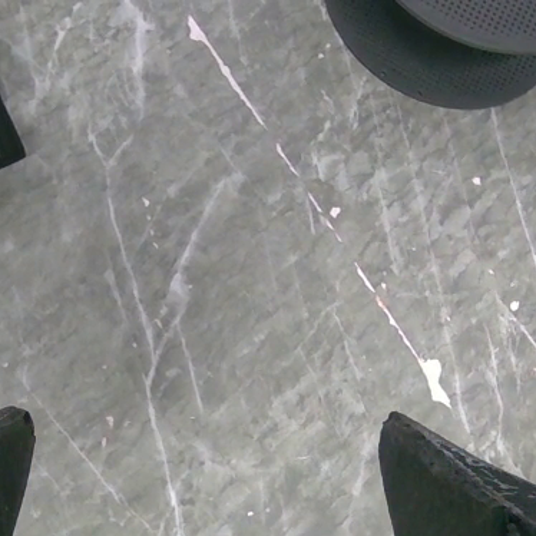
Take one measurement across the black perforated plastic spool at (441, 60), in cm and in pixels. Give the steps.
Real span ≈ 15.5 cm
Edge pixels: (335, 28), (529, 88)
Apparent span = √((529 - 335)² + (88 - 28)²) = 203 px
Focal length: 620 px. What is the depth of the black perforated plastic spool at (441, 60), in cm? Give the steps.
Depth = focal length · real span / apparent span = 620 · 15.5 / 203 = 47.3 cm
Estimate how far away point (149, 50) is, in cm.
43.1
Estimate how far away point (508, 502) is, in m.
0.088
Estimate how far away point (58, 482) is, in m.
0.367
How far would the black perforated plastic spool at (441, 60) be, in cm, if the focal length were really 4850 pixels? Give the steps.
Depth = focal length · real span / apparent span = 4850 · 15.5 / 203 = 370.3 cm
